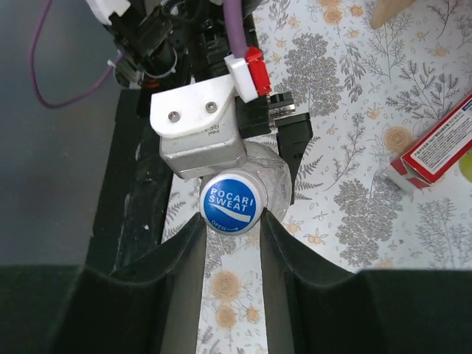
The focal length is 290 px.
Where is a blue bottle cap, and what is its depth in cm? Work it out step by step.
Pixel: (233, 198)
Endpoints: (200, 202), (266, 202)
Size in the image = 266 − 200 = 66 px
True size ≈ 3.1 cm
Depth = focal length × true size ÷ size in the image = 290 × 3.1 ÷ 66 = 13.6 cm
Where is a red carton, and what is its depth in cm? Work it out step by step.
Pixel: (436, 151)
Endpoints: (427, 133), (453, 163)
Size in the image = √((453 − 427)² + (163 − 133)²) = 40 px
True size ≈ 4.7 cm
Depth = focal length × true size ÷ size in the image = 290 × 4.7 ÷ 40 = 34.1 cm
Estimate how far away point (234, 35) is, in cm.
11.8
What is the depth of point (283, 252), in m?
0.090
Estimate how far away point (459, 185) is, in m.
0.387
